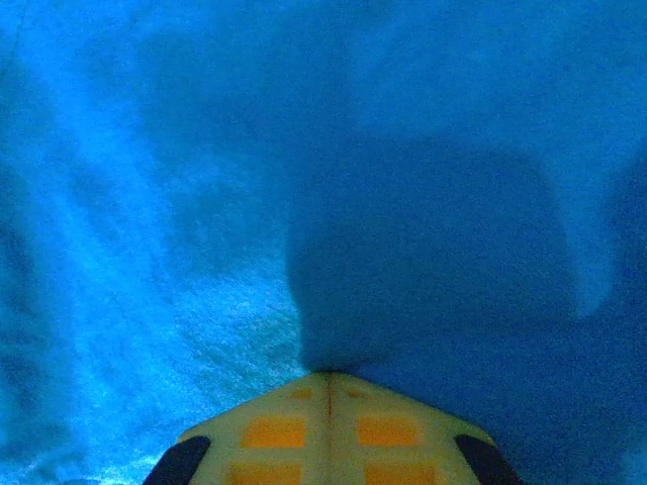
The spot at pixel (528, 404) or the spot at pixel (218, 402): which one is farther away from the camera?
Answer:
The spot at pixel (218, 402).
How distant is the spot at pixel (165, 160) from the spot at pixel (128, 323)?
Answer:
1.7 inches.
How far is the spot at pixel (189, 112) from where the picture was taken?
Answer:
3.3 inches.
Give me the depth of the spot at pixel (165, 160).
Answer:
3.4 inches.
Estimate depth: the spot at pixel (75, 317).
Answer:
4.1 inches.
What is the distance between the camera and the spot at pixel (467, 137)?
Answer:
2.8 inches.
